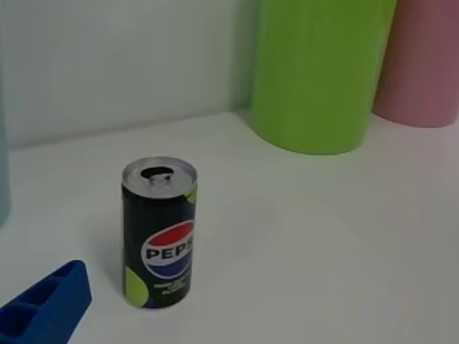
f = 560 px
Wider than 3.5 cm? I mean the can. yes
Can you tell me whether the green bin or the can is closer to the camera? can
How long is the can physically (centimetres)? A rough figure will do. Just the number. 11
